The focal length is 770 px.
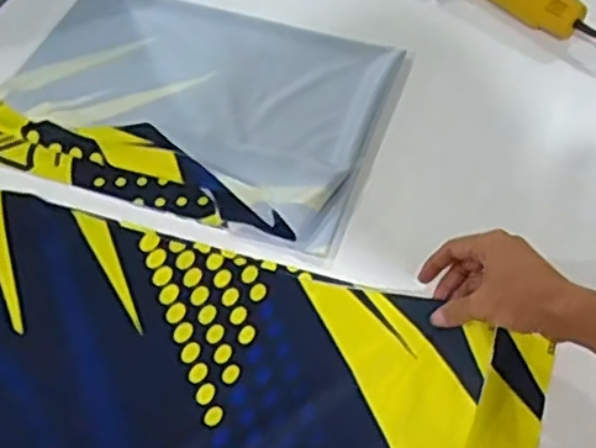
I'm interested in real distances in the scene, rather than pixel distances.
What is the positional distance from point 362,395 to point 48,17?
24.78 inches

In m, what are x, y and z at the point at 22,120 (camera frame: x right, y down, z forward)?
(-0.297, -0.113, 0.858)

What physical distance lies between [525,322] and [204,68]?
49.5 centimetres

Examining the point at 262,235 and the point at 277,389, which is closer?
the point at 277,389

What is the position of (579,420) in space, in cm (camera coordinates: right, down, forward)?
(23.7, 16.6, 63.4)

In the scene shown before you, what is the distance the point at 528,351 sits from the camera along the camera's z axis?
0.661 meters

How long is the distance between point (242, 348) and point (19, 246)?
232 millimetres

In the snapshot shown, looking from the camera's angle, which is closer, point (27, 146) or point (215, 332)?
point (215, 332)

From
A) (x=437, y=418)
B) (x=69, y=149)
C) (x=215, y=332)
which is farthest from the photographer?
(x=69, y=149)

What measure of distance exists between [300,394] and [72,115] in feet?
1.366

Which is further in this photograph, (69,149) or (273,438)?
(69,149)

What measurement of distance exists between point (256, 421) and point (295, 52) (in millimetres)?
452

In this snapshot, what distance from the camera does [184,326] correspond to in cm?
70.5

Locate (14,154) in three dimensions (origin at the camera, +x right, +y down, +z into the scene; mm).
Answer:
(-296, -73, 828)

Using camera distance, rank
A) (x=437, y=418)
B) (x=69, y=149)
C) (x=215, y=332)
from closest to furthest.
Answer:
(x=437, y=418)
(x=215, y=332)
(x=69, y=149)

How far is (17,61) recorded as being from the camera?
0.919m

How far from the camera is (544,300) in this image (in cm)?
55.8

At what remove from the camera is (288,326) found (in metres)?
0.693

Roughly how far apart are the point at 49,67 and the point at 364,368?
1.736ft

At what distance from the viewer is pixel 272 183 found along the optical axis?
30.52 inches

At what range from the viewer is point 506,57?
93.5cm

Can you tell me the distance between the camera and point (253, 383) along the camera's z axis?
2.177 feet

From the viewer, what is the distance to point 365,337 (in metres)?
0.672
